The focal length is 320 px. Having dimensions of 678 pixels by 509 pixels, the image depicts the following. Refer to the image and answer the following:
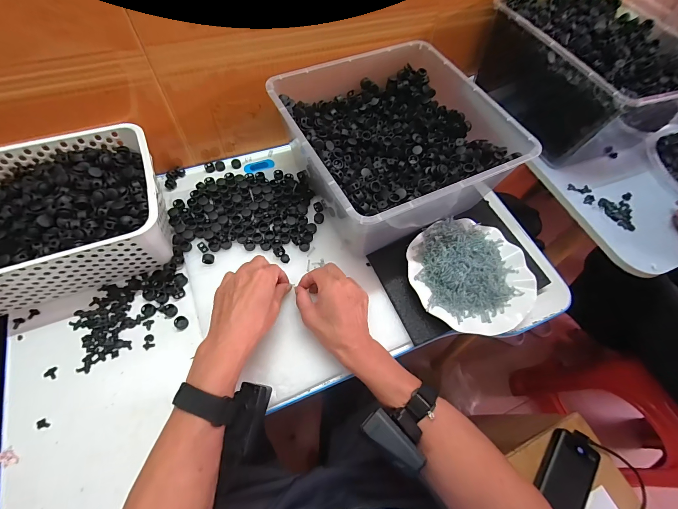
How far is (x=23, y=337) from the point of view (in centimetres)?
42.5

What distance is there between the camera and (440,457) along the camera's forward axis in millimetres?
335

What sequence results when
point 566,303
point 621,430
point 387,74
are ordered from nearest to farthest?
point 566,303 < point 387,74 < point 621,430

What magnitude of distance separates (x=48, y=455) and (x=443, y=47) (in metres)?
0.904

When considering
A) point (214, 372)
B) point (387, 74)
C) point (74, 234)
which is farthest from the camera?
point (387, 74)

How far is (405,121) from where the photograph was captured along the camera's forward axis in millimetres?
570

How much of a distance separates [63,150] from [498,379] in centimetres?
127.4

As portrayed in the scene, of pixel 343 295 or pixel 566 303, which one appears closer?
pixel 343 295

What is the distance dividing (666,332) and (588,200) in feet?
1.091

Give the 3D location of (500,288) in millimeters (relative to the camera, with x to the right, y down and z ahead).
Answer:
(240, 50, 470)

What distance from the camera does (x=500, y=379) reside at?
1.081m

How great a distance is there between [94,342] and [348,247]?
0.373 metres

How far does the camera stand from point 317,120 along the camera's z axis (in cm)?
53.6

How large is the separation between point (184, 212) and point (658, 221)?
30.44 inches

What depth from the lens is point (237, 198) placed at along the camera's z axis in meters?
0.533

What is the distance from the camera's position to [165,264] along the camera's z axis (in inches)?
18.75

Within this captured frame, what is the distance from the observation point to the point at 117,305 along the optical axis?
45.0cm

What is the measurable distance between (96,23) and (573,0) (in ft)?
2.519

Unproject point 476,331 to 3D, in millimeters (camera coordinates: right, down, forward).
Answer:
(189, 105, 432)

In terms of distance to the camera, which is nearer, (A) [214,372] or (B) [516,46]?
(A) [214,372]

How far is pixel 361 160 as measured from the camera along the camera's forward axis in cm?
52.9

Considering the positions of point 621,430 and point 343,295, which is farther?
point 621,430

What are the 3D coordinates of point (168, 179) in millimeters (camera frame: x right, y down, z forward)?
(-302, -133, 560)
